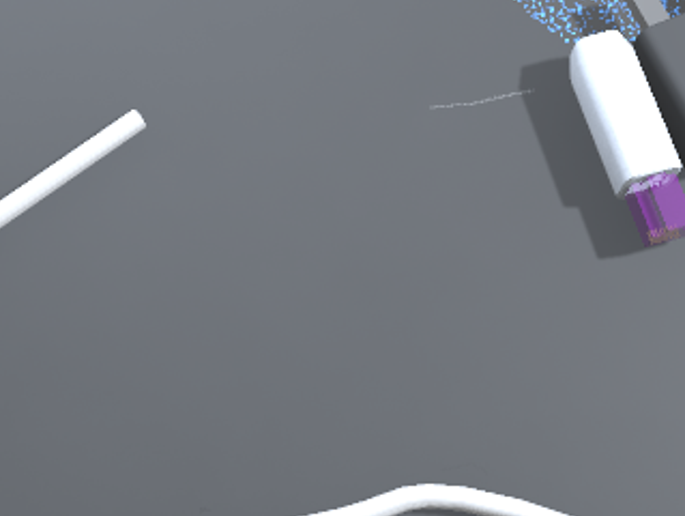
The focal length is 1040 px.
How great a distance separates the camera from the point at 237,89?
28.4cm

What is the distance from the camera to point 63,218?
0.884 ft

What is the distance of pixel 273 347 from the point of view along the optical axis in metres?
0.26

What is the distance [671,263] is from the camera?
267mm

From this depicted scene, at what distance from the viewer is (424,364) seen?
25.6cm

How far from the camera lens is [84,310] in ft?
0.85

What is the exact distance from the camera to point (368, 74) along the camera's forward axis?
0.938 ft
